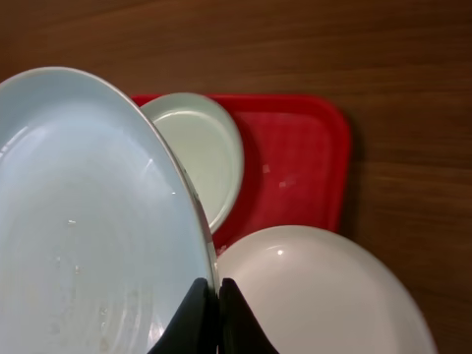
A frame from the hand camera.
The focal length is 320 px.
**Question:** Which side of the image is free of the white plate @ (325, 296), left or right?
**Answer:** left

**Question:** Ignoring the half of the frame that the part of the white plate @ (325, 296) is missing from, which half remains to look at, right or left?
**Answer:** right

